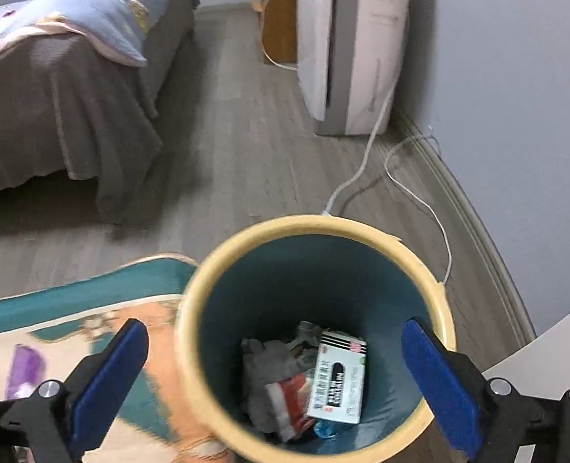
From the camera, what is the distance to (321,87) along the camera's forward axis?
82.0 cm

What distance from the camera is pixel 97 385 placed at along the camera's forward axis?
0.214 feet

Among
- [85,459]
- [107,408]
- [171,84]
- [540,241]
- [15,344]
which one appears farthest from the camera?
[171,84]

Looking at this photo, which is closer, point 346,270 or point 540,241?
point 346,270

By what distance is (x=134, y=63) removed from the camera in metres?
0.565

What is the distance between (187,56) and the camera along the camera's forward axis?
146.9 cm

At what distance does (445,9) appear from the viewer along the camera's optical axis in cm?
54.5

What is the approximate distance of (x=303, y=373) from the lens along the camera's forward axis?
409 millimetres

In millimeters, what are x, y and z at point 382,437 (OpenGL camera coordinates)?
(84, -173, -216)

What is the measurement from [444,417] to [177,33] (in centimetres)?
165.6

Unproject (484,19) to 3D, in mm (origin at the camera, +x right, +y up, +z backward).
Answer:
(411, 433, -437)

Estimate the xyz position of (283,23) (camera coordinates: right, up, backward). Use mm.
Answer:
(1, 924, -1179)

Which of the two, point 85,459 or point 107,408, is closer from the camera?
point 107,408

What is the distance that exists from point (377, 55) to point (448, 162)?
34.4cm

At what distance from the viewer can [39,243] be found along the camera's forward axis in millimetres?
655

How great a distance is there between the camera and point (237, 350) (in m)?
0.412

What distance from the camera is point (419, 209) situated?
0.729m

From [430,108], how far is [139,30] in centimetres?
81.5

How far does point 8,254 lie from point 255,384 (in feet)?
2.569

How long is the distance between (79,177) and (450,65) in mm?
894

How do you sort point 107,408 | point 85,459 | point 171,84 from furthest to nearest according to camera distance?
point 171,84 → point 85,459 → point 107,408

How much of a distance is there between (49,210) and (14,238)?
14.5 cm

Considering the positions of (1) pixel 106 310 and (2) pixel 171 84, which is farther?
(2) pixel 171 84
